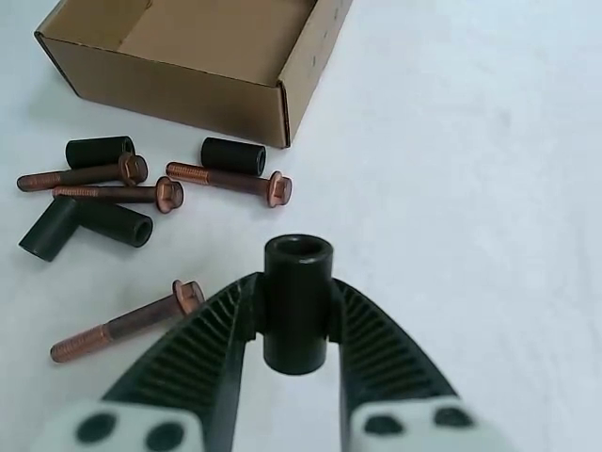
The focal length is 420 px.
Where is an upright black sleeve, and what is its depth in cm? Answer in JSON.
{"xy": [298, 260], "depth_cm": 12.8}
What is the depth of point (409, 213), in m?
0.236
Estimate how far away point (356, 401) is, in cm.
8.5
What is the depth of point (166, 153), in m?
0.262
